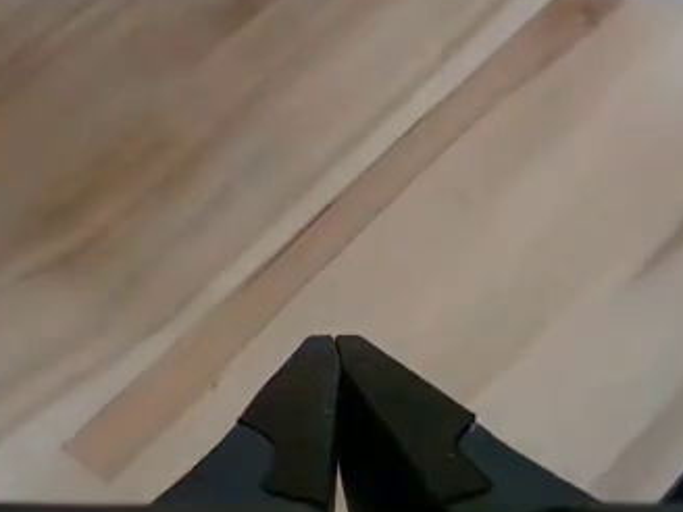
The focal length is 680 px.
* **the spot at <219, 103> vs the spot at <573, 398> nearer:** the spot at <219, 103>
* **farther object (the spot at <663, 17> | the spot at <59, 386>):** the spot at <663, 17>
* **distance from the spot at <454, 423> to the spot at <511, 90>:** 12.3 cm
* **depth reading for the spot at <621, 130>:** 20.7 cm
